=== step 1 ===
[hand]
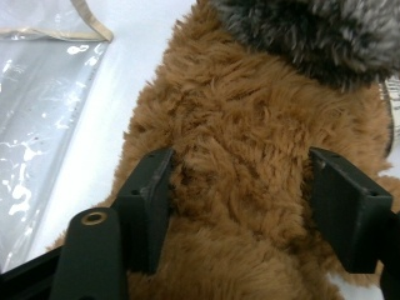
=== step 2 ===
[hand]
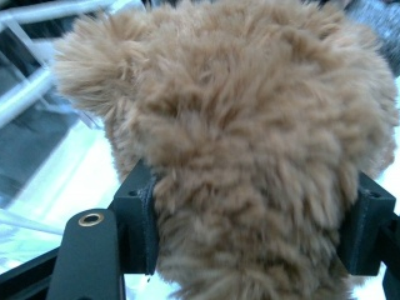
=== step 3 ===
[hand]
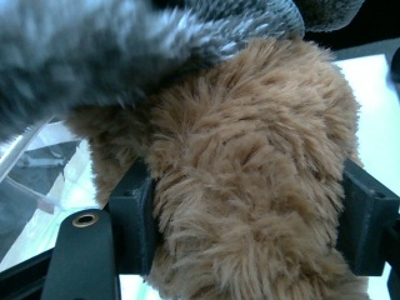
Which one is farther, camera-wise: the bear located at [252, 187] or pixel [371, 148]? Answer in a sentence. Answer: Measured from the camera, the farther of the bear located at [252, 187] and pixel [371, 148] is pixel [371, 148].
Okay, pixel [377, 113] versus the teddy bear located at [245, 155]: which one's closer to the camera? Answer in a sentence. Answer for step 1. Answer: In the depth comparison of pixel [377, 113] and the teddy bear located at [245, 155], the closer one is the teddy bear located at [245, 155].
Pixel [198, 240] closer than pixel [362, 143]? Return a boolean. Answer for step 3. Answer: true
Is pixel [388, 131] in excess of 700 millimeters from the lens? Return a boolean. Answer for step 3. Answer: false
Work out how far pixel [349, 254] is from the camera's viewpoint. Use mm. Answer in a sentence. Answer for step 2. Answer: The camera sees pixel [349, 254] at a depth of 77 millimeters.
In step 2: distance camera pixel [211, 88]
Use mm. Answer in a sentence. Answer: The range from the camera to pixel [211, 88] is 84 millimeters.
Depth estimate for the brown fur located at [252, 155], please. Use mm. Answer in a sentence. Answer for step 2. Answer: The scene depth at the brown fur located at [252, 155] is 78 millimeters.
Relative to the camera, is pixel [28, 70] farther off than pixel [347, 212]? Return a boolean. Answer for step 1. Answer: true
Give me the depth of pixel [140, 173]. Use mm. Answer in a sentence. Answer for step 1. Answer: The distance from the camera to pixel [140, 173] is 86 millimeters.
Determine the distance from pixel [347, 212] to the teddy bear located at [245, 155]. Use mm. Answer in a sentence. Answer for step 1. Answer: The 3D distance between pixel [347, 212] and the teddy bear located at [245, 155] comes to 43 millimeters.
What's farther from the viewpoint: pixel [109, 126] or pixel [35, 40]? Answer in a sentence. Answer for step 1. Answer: In terms of distance to the camera, between pixel [109, 126] and pixel [35, 40] the larger belongs to pixel [35, 40].
